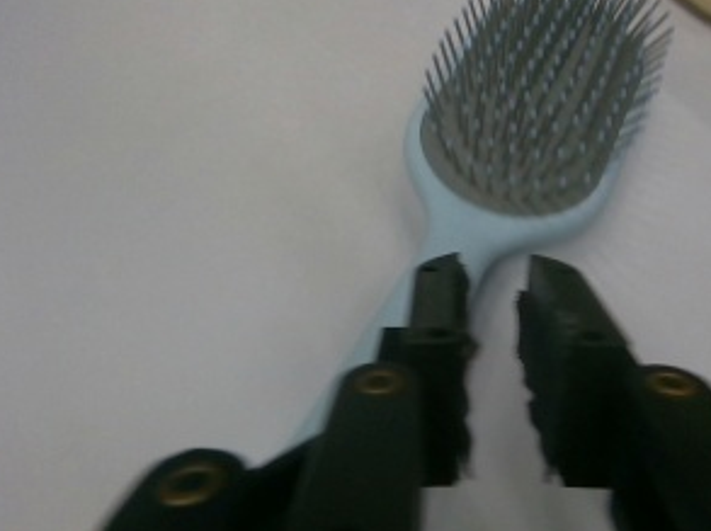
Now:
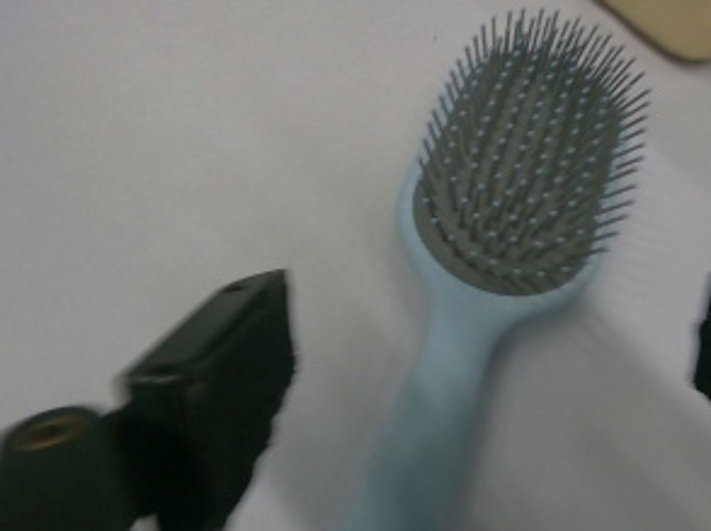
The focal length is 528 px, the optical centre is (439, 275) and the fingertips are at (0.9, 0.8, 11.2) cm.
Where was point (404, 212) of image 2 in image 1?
[411, 133]
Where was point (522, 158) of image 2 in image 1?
[533, 81]
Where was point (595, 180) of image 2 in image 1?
[605, 105]
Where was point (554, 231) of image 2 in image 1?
[560, 154]
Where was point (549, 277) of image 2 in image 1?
[550, 200]
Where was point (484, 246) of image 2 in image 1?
[486, 163]
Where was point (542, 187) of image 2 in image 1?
[550, 110]
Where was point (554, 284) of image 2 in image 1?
[555, 208]
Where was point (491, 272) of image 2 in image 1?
[491, 191]
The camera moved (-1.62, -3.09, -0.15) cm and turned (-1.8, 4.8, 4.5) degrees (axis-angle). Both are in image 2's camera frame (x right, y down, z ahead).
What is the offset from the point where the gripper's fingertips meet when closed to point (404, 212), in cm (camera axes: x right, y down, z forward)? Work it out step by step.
Same point in image 1: (411, 133)
Lens distortion: small
With the camera's turn undone = (411, 133) rotated by (1.8, -4.8, -4.5) degrees = (354, 118)
Disparity in y = 118 − 212 = -94 px
Pixels from centre = 118 − 275 = -157 px
Depth = (focal length × move down − pixels from centre × move ahead) ÷ disparity = (528 × (-3.09) − (-157) × (-0.15)) ÷ (-94) = (-1631.52 − 23.55) ÷ (-94) = -1655.07 ÷ (-94) = 17.6 cm
Right of the camera = (x − centre x) × depth ÷ focal length = (404 − 439) × 17.6 ÷ 528 = -1.2 cm
Down from the camera = (y − centre y) × depth ÷ focal length = (212 − 275) × 17.6 ÷ 528 = -2.1 cm
Offset = (right, down, depth) − fingertips = (-1.2, -2.1, 17.6) − (0.9, 0.8, 11.2) = (-2.1, -2.9, 6.4) cm
Would the fingertips close on that exact spot? no
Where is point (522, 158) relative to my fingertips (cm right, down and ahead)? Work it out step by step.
Same point in image 1: (533, 81)
Lens distortion: small
With the camera's turn undone = (533, 81) rotated by (1.8, -4.8, -4.5) degrees = (473, 59)
Disparity in y = 59 − 158 = -99 px
Pixels from centre = 59 − 275 = -216 px
Depth = (focal length × move down − pixels from centre × move ahead) ÷ disparity = (528 × (-3.09) − (-216) × (-0.15)) ÷ (-99) = (-1631.52 − 32.4) ÷ (-99) = -1663.92 ÷ (-99) = 16.8 cm
Right of the camera = (x − centre x) × depth ÷ focal length = (522 − 439) × 16.8 ÷ 528 = 2.6 cm
Down from the camera = (y − centre y) × depth ÷ focal length = (158 − 275) × 16.8 ÷ 528 = -3.7 cm
Offset = (right, down, depth) − fingertips = (2.6, -3.7, 16.8) − (0.9, 0.8, 11.2) = (1.7, -4.5, 5.6) cm
Would the fingertips close on that exact spot? no
